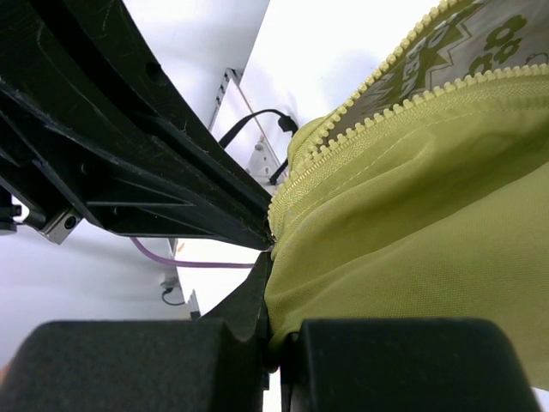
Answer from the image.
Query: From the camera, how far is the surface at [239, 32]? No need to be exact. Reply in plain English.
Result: The camera sees the surface at [239, 32] at a depth of 70cm.
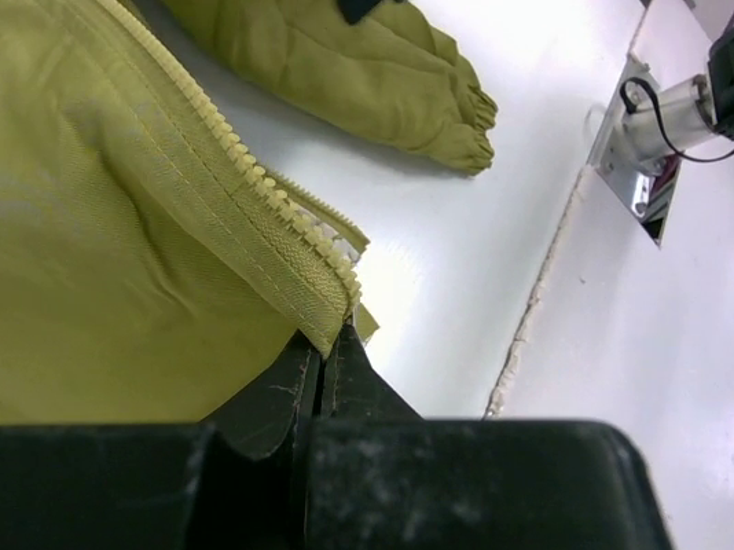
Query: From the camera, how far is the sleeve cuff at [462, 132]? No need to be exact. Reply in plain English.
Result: The camera sees the sleeve cuff at [462, 132] at a depth of 40cm.
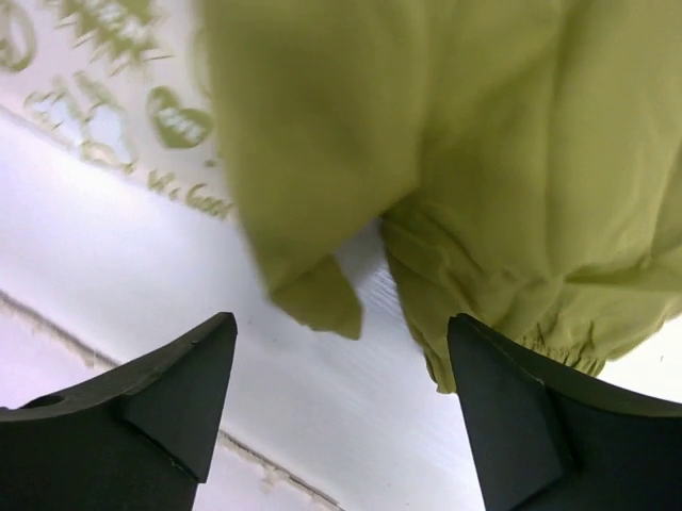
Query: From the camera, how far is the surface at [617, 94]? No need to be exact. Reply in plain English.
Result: The camera sees the surface at [617, 94] at a depth of 13cm.
